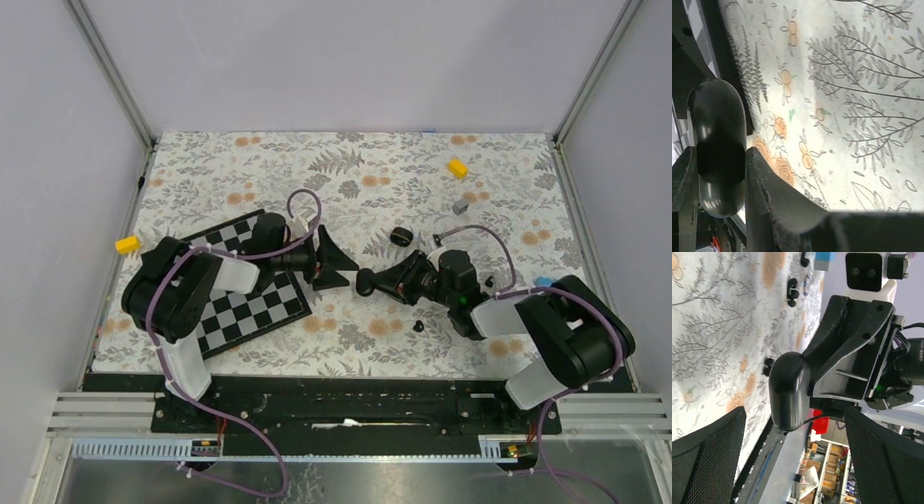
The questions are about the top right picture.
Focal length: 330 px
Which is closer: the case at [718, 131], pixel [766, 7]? case at [718, 131]
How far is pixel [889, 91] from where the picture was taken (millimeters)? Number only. 163
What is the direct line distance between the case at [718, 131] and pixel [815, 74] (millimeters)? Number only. 92
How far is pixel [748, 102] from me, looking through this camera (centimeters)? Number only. 30.8
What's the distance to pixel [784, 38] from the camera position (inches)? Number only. 9.0
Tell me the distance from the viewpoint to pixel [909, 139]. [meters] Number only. 0.161
